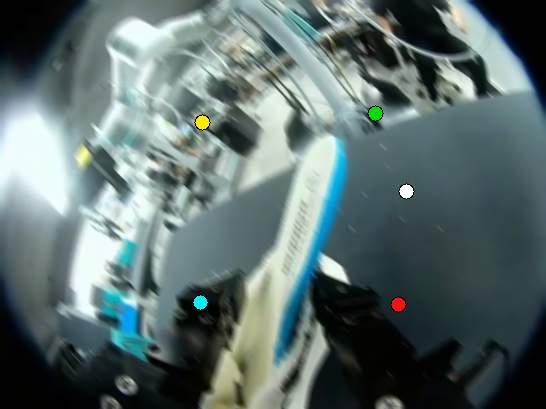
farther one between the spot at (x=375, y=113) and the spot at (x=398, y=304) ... spot at (x=375, y=113)
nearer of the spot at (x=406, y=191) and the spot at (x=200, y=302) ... spot at (x=200, y=302)
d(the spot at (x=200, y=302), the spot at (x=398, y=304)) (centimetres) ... 14
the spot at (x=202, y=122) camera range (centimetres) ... 184
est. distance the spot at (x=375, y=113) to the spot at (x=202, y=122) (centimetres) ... 186
